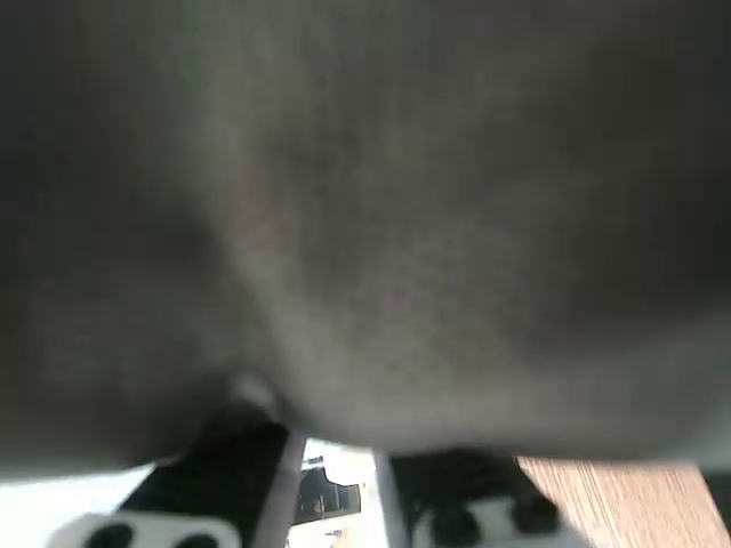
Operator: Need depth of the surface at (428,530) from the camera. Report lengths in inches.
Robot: 2.9 inches
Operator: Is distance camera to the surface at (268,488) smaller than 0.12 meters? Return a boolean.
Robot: true
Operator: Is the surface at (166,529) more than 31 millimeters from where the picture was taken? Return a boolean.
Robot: true
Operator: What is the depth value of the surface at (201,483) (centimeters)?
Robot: 8.5 centimeters
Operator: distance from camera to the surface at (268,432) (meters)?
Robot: 0.099 meters
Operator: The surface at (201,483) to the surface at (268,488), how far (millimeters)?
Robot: 11 millimeters
